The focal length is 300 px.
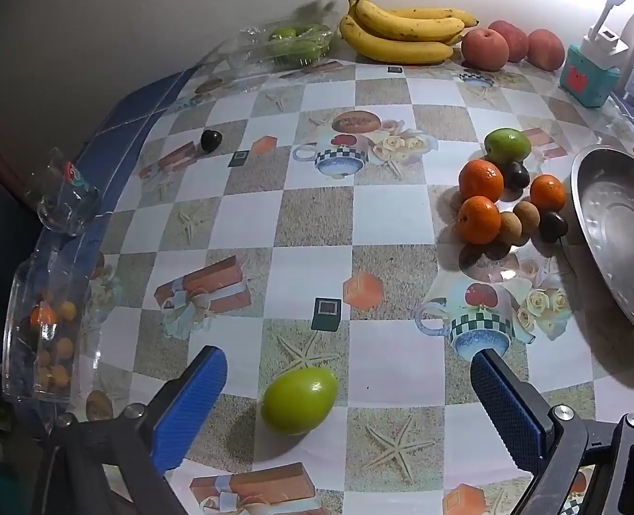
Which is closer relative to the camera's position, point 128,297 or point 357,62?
point 128,297

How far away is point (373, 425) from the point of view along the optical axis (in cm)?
17.2

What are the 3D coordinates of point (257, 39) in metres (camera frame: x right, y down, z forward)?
(-0.120, -0.400, 0.426)

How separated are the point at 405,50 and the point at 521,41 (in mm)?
212

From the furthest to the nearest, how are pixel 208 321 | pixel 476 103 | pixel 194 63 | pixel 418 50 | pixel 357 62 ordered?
1. pixel 194 63
2. pixel 357 62
3. pixel 418 50
4. pixel 476 103
5. pixel 208 321

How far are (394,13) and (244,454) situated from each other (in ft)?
1.839

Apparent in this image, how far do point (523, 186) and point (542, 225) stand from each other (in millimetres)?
43

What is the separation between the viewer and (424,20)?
29.7 cm

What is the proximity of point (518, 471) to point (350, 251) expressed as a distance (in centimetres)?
21.8

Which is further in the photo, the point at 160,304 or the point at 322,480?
the point at 160,304

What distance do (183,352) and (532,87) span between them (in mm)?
543

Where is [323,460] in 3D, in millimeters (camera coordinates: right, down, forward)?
(1, 139, 167)

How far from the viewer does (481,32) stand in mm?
284

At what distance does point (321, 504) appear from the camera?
0.497 feet

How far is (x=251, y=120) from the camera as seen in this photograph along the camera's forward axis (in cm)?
33.8

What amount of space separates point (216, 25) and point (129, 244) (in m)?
0.456

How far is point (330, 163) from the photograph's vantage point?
0.916 feet

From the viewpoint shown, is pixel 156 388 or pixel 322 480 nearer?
pixel 322 480

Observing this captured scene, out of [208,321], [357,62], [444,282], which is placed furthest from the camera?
[357,62]

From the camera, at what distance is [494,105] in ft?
0.921

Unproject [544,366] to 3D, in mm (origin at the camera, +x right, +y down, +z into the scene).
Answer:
(167, 82, 159)

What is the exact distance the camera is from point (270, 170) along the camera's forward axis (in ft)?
0.955

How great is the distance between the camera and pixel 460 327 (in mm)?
188
